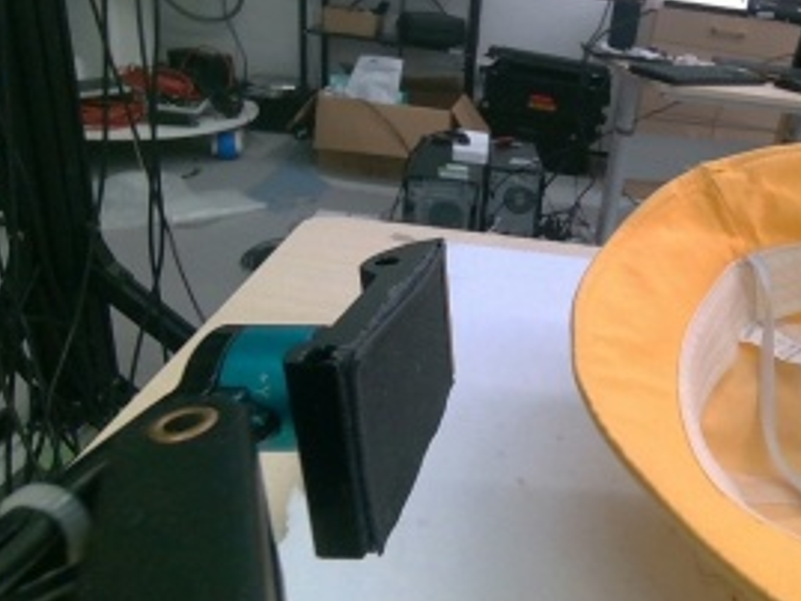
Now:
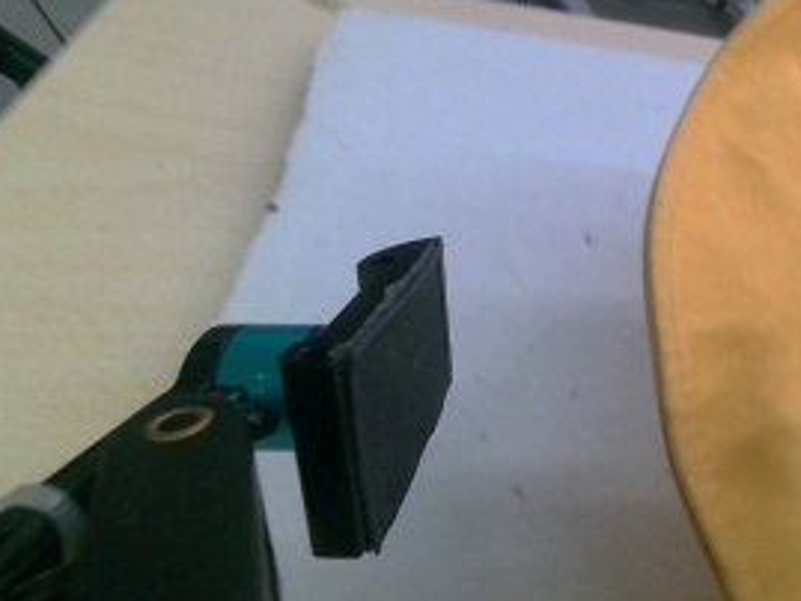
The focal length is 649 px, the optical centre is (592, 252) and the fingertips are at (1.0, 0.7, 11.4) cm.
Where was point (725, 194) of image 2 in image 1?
[621, 285]
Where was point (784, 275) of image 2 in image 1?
[654, 325]
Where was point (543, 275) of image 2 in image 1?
[544, 378]
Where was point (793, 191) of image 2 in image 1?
[663, 288]
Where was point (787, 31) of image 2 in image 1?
[660, 214]
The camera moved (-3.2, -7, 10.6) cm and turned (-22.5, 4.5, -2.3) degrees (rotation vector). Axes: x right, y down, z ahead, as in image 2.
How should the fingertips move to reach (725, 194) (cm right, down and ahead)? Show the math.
In image 1: (621, 285)
Lens distortion: small
Corrected for the turn = (621, 285) rotated by (22.5, -4.5, 2.3) degrees = (574, 21)
Parallax in y = 21 - 194 = -173 px
Pixels from centre = 21 - 252 = -231 px
Depth = (focal length × move down - pixels from centre × move ahead) / parallax = (649 × (-7) - (-231) × 10.6) / (-173) = (-4543 - (-2448.6)) / (-173) = -2094.4 / (-173) = 12.1 cm
Right of the camera = (x - centre x) × depth / focal length = (725 - 592) × 12.1 / 649 = 2.5 cm
Down from the camera = (y - centre y) × depth / focal length = (194 - 252) × 12.1 / 649 = -1.1 cm
From the fingertips = (right, down, depth) - fingertips = (2.5, -1.1, 12.1) - (1.0, 0.7, 11.4) = (1.5, -1.8, 0.7) cm
Between the fingers? maybe
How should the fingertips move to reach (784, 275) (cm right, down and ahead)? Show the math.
In image 1: (654, 325)
Lens distortion: small
Corrected for the turn = (654, 325) rotated by (22.5, -4.5, 2.3) degrees = (606, 67)
Parallax in y = 67 - 275 = -208 px
Pixels from centre = 67 - 252 = -185 px
Depth = (focal length × move down - pixels from centre × move ahead) / parallax = (649 × (-7) - (-185) × 10.6) / (-208) = (-4543 - (-1961)) / (-208) = -2582 / (-208) = 12.4 cm
Right of the camera = (x - centre x) × depth / focal length = (784 - 592) × 12.4 / 649 = 3.7 cm
Down from the camera = (y - centre y) × depth / focal length = (275 - 252) × 12.4 / 649 = 0.4 cm
From the fingertips = (right, down, depth) - fingertips = (3.7, 0.4, 12.4) - (1.0, 0.7, 11.4) = (2.7, -0.3, 1.0) cm
Between the fingers? maybe
